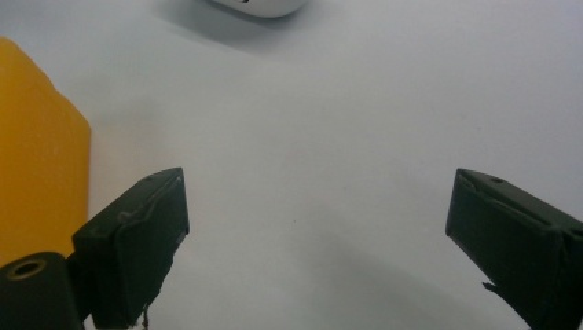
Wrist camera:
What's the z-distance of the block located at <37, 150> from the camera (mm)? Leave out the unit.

132

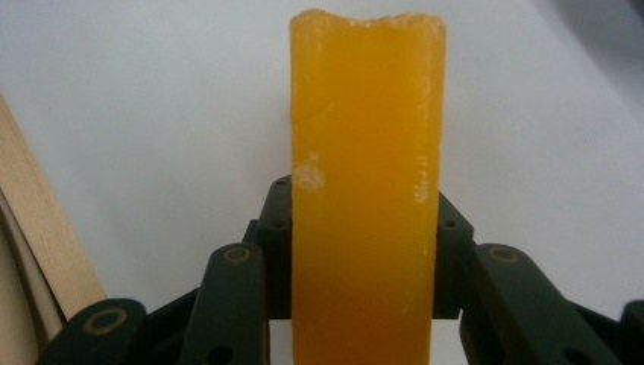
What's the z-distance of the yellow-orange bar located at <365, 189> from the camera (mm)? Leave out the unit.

70

